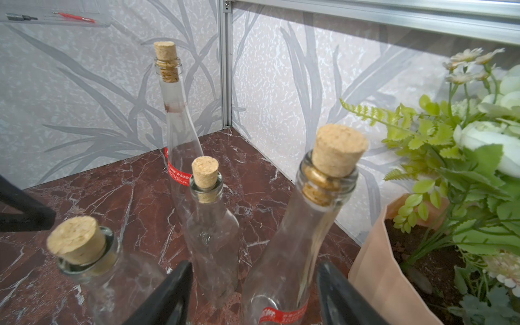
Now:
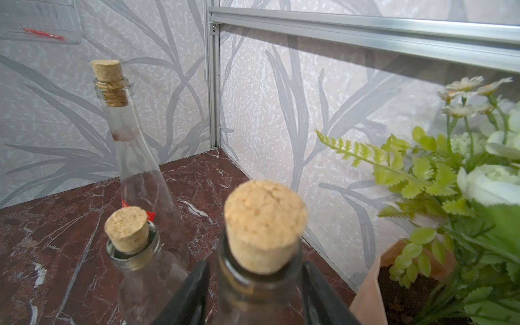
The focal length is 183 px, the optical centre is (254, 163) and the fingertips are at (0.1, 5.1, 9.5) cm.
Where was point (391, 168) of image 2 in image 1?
[401, 127]
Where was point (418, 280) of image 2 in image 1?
[416, 229]
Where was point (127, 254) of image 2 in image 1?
[205, 189]
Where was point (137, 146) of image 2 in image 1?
[184, 117]
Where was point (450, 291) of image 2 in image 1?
[442, 228]
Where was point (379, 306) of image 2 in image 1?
[386, 243]
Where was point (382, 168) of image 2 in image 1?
[393, 127]
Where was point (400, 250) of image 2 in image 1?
[402, 203]
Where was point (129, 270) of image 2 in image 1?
[205, 203]
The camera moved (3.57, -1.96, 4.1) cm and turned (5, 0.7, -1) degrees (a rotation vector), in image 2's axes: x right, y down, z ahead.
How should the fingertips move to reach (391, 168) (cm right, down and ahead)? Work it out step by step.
Same point in image 1: (401, 127)
Lens distortion: small, but non-square pixels can throw off triangulation
Estimated depth ≈ 15.1 cm
Right of the camera = (x - centre x) * depth / focal length = (391 - 254) * 15.1 / 183 = 11.3 cm
Down from the camera = (y - centre y) * depth / focal length = (168 - 163) * 15.1 / 183 = 0.4 cm
From the fingertips = (right, down, depth) - fingertips = (11.3, 0.4, 15.1) - (0.1, 5.1, 9.5) = (11.2, -4.7, 5.6) cm
Is that point where the fingertips would close? no
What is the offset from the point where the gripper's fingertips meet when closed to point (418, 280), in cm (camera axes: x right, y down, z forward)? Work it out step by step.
Same point in image 1: (416, 229)
Lens distortion: small
Corrected for the turn = (416, 229) rotated by (-5, -0.7, 1) degrees = (417, 250)
Shift in y = 250 - 280 = -30 px
Pixels from centre = 250 - 163 = 87 px
Depth = (focal length * move down - pixels from centre * move ahead) / shift = (183 * (-1.96) - 87 * 4.1) / (-30) = (-358.68 - 356.7) / (-30) = -715.38 / (-30) = 23.8 cm
Right of the camera ≈ 21.5 cm
Down from the camera ≈ 14.2 cm
From the fingertips = (right, down, depth) - fingertips = (21.5, 14.2, 23.8) - (0.1, 5.1, 9.5) = (21.4, 9.1, 14.3) cm
Is that point where the fingertips would close? no
